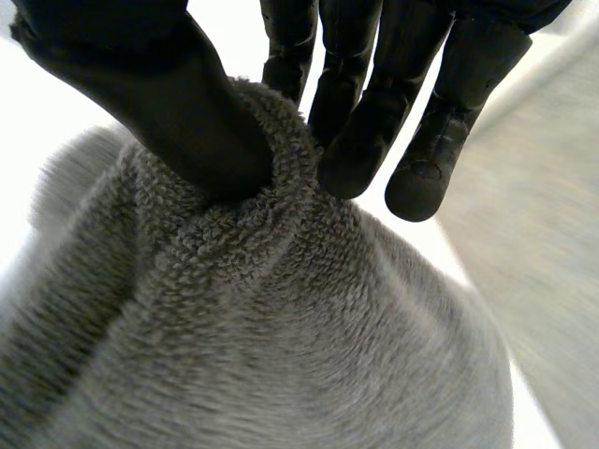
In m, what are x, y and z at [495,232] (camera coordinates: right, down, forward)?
(0.368, 0.020, 0.677)

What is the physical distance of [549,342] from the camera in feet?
1.80

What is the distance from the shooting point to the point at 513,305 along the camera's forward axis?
606 mm

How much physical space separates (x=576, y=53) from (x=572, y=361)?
0.56 metres

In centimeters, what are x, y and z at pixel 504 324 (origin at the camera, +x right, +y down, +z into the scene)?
(34.4, 17.0, 60.3)

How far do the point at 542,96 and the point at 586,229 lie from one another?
295 mm

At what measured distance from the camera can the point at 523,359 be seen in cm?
56.4

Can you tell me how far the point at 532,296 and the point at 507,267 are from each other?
62 millimetres

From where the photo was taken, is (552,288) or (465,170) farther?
(465,170)

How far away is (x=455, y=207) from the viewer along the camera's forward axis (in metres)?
0.76

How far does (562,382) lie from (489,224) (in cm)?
28.4

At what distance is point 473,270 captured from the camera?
680 mm

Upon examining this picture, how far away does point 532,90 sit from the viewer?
0.73 metres

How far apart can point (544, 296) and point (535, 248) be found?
0.08m

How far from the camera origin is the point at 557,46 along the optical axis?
712 mm

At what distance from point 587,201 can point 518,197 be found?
0.10 m

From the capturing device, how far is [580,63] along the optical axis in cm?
68.1

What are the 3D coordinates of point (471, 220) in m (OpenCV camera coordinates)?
(0.344, -0.002, 0.722)

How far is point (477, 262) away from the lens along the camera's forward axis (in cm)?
68.0

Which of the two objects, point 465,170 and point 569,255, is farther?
point 465,170
